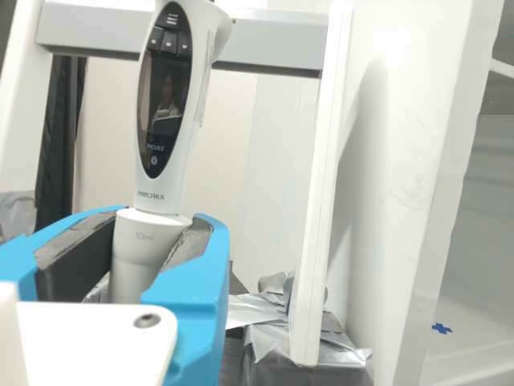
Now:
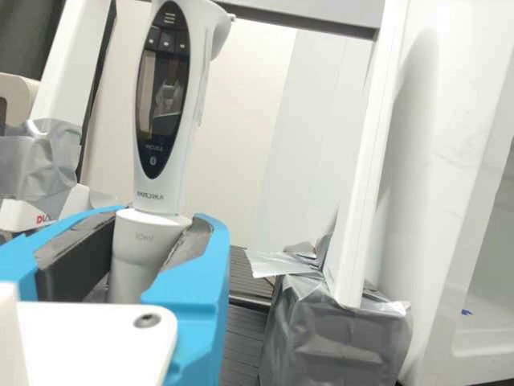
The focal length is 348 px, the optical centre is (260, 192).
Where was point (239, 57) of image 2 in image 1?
hidden
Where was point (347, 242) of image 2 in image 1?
[302, 296]
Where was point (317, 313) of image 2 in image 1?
[275, 372]
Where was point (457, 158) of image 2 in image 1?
[408, 199]
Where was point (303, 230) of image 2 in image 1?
[278, 258]
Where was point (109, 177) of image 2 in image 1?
[102, 193]
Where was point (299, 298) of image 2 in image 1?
[256, 360]
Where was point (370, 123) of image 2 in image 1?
[316, 172]
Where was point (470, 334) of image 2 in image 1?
[445, 361]
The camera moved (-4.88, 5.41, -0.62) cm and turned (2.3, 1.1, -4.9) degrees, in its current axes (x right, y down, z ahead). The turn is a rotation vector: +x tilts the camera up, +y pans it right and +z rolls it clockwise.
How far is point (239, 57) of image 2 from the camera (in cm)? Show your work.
Same point in image 1: hidden, so can't triangulate
Estimated depth ≈ 109.3 cm
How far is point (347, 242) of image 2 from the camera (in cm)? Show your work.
Same point in image 1: (302, 296)
Lens distortion: small
With the camera's turn undone = (302, 296) rotated by (-2.3, -1.1, 4.9) degrees = (286, 314)
Parallax in y = 314 − 242 = 72 px
Pixels from centre = 314 − 192 = 122 px
Depth = (focal length × move down − pixels from centre × move ahead) / parallax = (348 × 5.41 − 122 × (-0.62)) / 72 = (1882.68 − (-75.64)) / 72 = 1958.32 / 72 = 27.2 cm
